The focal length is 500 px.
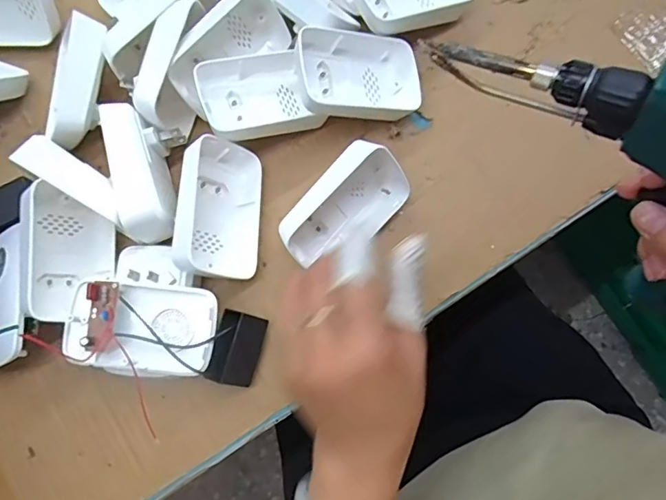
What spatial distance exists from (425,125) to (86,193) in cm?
24.9

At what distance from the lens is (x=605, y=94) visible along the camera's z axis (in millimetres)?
215

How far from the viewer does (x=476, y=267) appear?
37.0 centimetres

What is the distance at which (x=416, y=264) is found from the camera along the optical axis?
0.294m

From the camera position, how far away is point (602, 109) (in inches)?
8.69

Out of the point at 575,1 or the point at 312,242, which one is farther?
the point at 575,1

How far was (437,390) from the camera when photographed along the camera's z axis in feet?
1.555

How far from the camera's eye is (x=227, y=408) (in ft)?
1.163

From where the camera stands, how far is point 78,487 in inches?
13.59

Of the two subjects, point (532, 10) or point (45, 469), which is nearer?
point (45, 469)

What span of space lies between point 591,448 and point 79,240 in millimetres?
367

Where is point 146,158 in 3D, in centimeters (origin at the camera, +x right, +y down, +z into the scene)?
(-12.6, -6.2, 34.1)

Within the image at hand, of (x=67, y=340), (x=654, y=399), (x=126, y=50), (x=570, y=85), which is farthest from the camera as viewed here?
(x=654, y=399)

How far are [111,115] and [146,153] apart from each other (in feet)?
0.118

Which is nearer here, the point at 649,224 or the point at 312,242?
the point at 649,224

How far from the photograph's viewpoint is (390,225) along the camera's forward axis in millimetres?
376

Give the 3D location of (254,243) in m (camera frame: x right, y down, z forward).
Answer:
(-0.057, -0.005, 0.366)

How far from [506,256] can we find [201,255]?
0.221 metres

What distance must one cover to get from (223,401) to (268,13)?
29.0 centimetres

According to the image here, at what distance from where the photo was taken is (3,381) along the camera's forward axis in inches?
14.23

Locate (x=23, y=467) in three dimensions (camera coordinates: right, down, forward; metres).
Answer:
(-0.214, 0.150, 0.349)

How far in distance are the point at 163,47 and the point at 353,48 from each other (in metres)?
0.138

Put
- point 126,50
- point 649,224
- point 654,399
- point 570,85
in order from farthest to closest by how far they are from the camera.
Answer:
point 654,399
point 126,50
point 649,224
point 570,85
